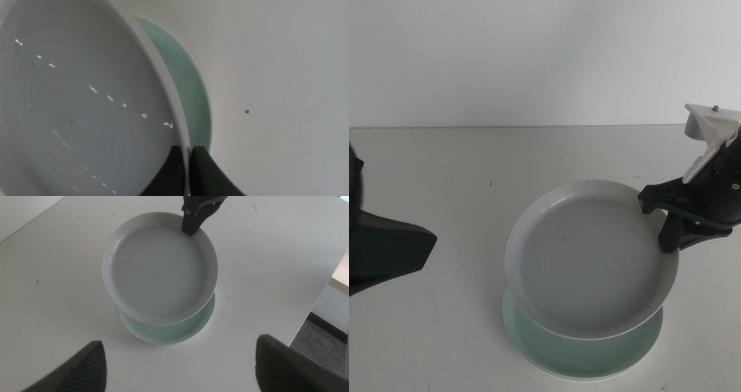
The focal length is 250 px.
In the depth comparison of the point at (69, 349) and the point at (332, 263), the closer one is the point at (69, 349).
The grey-blue bowl at (160, 268) has a depth from the camera of 394 mm.
A string stretched from the grey-blue bowl at (160, 268) to the point at (97, 274) would measure 201 mm.
In this image, the depth of the point at (329, 229) is roughly 564 mm.
The estimated distance from the point at (69, 349) to the point at (267, 266) is 419 mm.
The distance between the lens and the point at (10, 285) is 519 mm.
